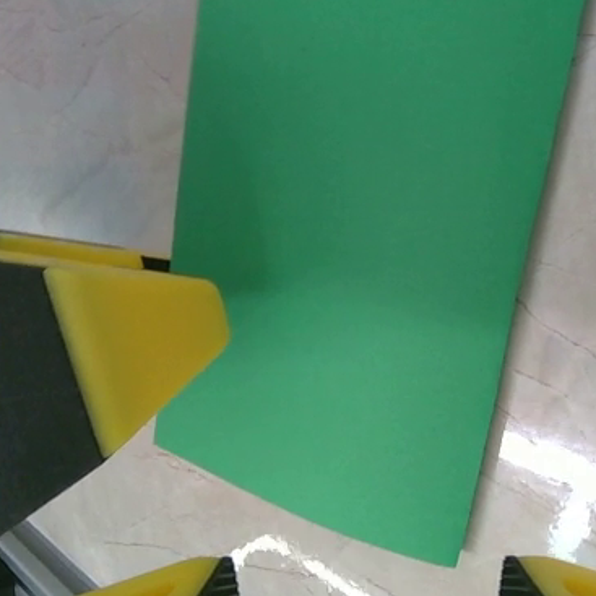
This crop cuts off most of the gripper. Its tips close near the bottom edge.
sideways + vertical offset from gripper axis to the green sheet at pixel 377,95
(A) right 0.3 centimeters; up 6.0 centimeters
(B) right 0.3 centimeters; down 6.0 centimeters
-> A
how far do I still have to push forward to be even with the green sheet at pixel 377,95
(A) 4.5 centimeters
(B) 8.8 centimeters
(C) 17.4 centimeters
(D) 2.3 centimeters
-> B
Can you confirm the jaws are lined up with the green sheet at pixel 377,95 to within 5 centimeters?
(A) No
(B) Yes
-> A
